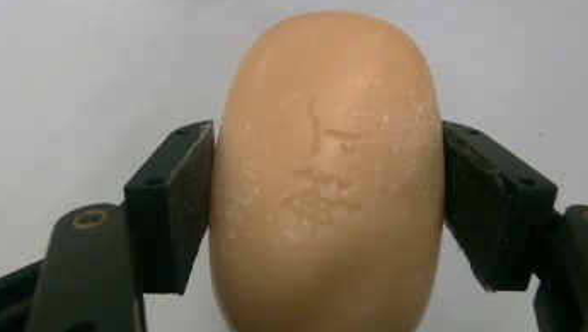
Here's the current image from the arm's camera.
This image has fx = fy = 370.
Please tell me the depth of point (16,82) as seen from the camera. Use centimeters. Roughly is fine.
20
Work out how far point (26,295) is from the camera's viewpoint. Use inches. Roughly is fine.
3
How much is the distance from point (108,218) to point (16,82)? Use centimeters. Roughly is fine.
18
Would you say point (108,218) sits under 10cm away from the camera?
yes
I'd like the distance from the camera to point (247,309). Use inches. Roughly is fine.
3
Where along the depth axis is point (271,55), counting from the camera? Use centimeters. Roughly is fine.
9
